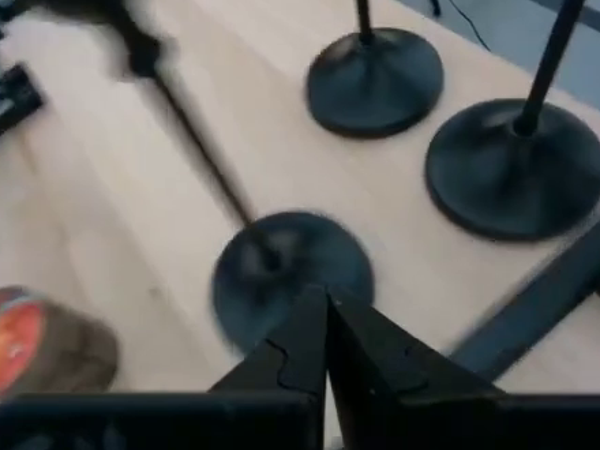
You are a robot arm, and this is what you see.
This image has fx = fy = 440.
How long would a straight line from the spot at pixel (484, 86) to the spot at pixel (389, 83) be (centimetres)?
Approximately 4.7 cm
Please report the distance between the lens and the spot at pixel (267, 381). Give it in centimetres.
Approximately 6.0 cm
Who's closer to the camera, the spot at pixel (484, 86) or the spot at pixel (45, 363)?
The spot at pixel (484, 86)
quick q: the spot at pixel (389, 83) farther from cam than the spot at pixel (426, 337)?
Yes
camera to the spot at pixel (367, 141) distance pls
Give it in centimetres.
Approximately 21.3 cm
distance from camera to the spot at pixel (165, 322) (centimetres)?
Approximately 35.4 cm
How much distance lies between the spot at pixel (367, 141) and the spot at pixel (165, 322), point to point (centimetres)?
Approximately 23.3 cm
